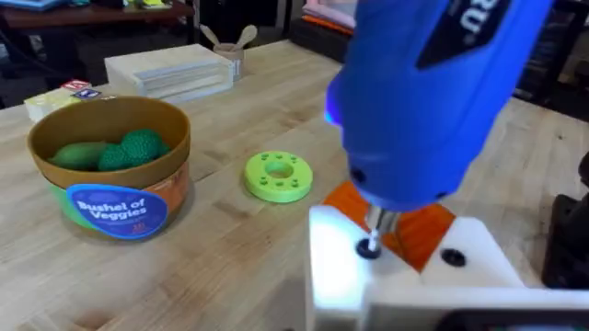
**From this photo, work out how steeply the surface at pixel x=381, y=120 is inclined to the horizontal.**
88 deg

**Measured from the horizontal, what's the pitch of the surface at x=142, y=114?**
81 deg

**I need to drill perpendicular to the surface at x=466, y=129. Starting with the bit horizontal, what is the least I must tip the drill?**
5 deg

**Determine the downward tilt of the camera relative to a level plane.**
36 deg

